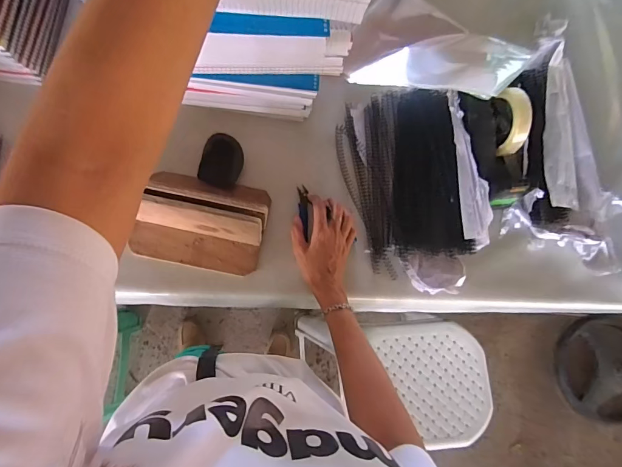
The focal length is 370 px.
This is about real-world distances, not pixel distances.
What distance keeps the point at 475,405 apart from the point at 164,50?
2.884 ft

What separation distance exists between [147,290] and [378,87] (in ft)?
1.661

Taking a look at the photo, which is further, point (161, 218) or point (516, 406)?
point (516, 406)

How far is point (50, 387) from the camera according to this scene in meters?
0.147

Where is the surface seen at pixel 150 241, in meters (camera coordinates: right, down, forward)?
(-0.245, 0.012, 0.540)

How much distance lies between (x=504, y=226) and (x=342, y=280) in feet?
0.972

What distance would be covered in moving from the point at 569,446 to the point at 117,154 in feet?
5.416

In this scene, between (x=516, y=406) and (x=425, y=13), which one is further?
(x=516, y=406)

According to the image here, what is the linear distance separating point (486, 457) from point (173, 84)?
1586 mm

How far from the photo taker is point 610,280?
64.5 centimetres

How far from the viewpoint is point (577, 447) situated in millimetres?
1278

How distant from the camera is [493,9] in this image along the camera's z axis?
2.424ft

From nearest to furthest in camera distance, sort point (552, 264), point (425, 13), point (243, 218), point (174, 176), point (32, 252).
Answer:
point (32, 252) < point (243, 218) < point (174, 176) < point (552, 264) < point (425, 13)

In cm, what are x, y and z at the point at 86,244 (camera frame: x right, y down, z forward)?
(-10.9, 0.5, 17.0)

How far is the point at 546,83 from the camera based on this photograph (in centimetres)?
65.7

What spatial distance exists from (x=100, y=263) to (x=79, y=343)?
0.040 metres

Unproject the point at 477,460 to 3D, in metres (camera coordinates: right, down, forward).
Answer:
(0.593, 0.815, 1.330)

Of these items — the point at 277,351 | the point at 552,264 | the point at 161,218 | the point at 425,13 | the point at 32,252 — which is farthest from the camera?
the point at 277,351

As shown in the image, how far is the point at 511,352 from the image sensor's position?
1.371m

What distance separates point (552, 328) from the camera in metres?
1.374

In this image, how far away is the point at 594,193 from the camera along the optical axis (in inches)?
24.94

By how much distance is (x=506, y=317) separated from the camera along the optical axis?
137.3 cm

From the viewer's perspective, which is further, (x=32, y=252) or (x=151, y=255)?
(x=151, y=255)
